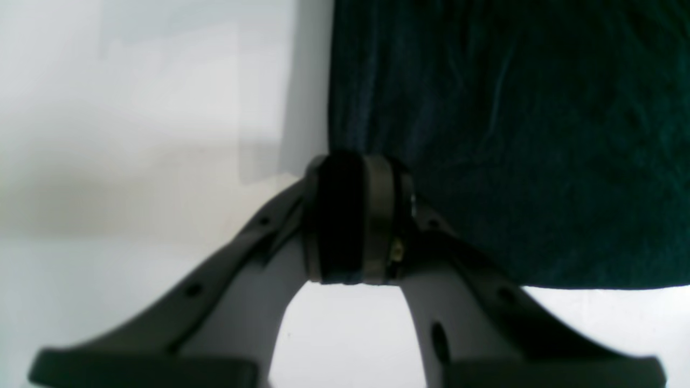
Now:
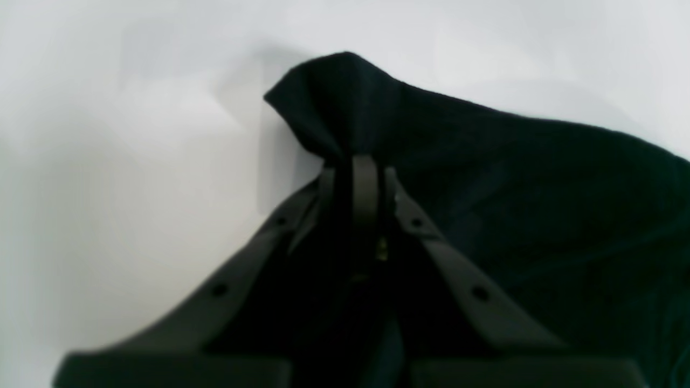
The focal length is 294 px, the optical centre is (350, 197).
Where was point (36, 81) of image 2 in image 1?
out of view
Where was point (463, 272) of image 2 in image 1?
on the gripper
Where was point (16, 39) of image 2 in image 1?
out of view
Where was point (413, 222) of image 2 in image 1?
on the gripper
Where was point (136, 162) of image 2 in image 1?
out of view
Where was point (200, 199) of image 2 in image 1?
out of view
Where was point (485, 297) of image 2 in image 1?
on the gripper
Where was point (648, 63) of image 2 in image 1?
out of view
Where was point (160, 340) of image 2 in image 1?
on the gripper
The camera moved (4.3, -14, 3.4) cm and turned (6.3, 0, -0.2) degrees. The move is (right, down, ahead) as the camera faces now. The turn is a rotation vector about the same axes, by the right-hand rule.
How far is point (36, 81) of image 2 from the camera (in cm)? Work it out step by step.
Same point in image 1: out of view, so can't triangulate
Depth by eye ≈ 12.8 cm
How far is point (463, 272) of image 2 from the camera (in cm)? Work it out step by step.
Same point in image 1: it moves with the camera, so can't triangulate
Depth by eye ≈ 6.9 cm
